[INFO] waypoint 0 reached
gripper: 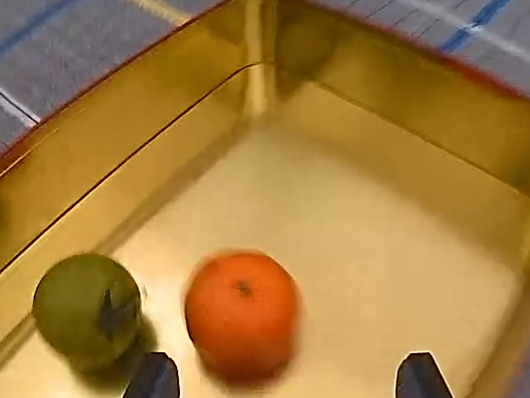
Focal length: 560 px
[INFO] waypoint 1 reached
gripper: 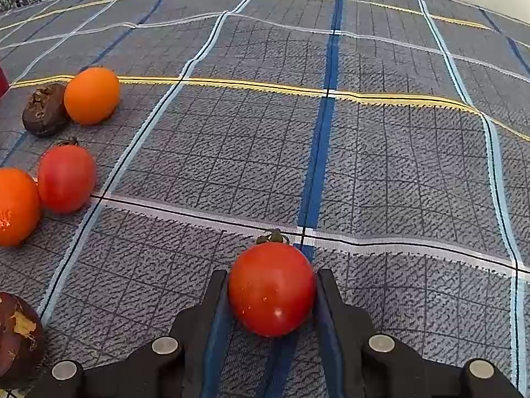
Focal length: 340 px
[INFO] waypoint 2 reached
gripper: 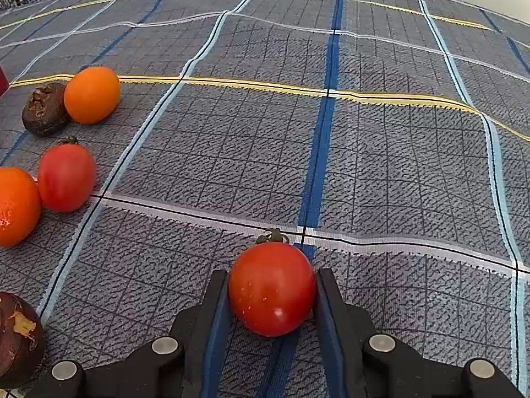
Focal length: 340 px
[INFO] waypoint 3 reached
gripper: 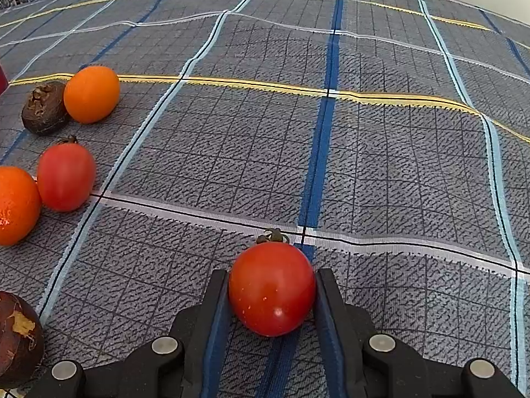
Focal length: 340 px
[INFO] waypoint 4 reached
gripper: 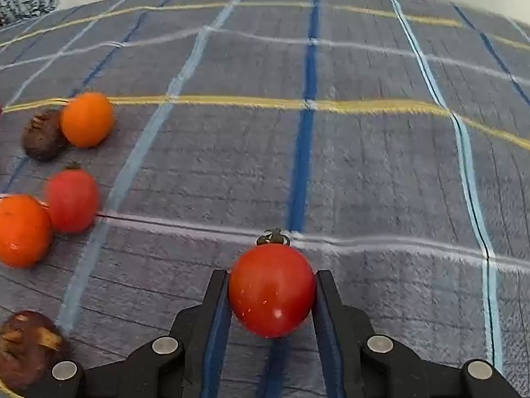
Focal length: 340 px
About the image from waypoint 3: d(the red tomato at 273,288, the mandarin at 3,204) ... 13 centimeters
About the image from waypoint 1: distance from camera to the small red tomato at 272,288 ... 10 centimeters
